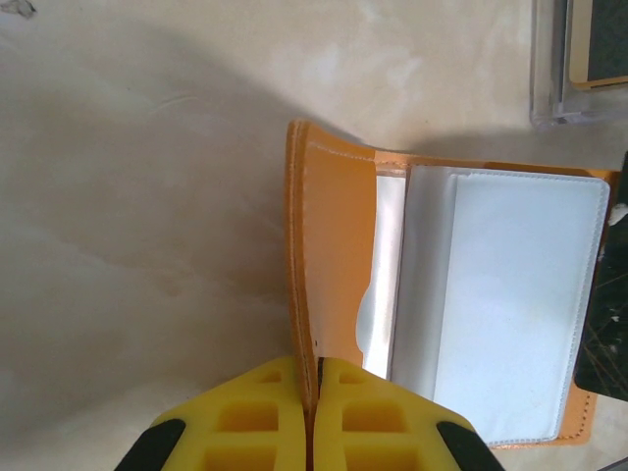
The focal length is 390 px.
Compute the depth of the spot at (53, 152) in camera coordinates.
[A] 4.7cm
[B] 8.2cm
B
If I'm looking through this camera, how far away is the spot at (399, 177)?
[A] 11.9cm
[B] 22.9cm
A
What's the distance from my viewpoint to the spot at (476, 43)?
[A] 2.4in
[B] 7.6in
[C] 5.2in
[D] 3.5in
C
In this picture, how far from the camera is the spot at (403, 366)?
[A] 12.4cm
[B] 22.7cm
A
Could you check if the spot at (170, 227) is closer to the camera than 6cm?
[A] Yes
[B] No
B
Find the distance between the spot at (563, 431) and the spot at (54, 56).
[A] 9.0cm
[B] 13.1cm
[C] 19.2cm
C
